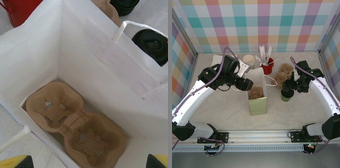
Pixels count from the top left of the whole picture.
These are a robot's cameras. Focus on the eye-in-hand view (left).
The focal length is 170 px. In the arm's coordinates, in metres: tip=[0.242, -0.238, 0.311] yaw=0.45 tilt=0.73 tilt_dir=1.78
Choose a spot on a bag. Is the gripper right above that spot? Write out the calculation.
Bag: at (95, 54)
Where the gripper would land: (61, 148)
Gap right in the image ≈ 0.025 m
Gap up in the image ≈ 0.117 m
Image right, in the arm's axes = (cos(yaw), sin(yaw)) = (cos(0.45), sin(0.45)) = (0.900, 0.435)
Image up, in the arm's axes = (-sin(yaw), cos(yaw)) = (-0.435, 0.900)
Move = gap right × image right + gap up × image up = 0.025 × (0.900, 0.435) + 0.117 × (-0.435, 0.900) = (-0.028, 0.116) m
Goal = tip + move = (0.242, -0.238) + (-0.028, 0.116) = (0.214, -0.122) m
Distance to move = √((-0.028)² + 0.116²) = 0.119 m
Lined up (within 0.02 m)? 0.119 ≥ 0.02, so no
